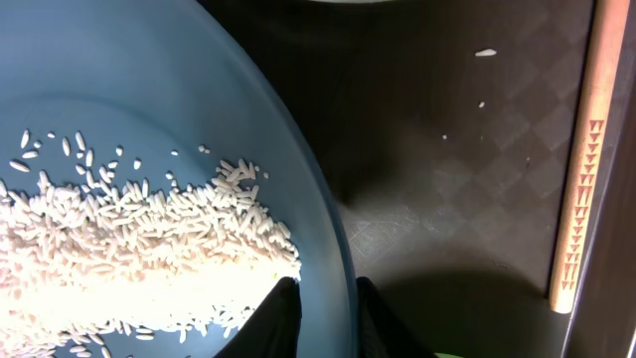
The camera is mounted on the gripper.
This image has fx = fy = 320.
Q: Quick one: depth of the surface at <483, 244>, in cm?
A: 12.0 cm
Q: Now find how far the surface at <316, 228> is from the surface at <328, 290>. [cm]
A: 2.3 cm
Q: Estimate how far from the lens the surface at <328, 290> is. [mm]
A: 113 mm
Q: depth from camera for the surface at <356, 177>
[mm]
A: 116 mm
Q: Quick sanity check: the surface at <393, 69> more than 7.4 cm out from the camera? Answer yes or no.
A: yes
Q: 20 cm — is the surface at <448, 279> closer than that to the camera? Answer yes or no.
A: yes
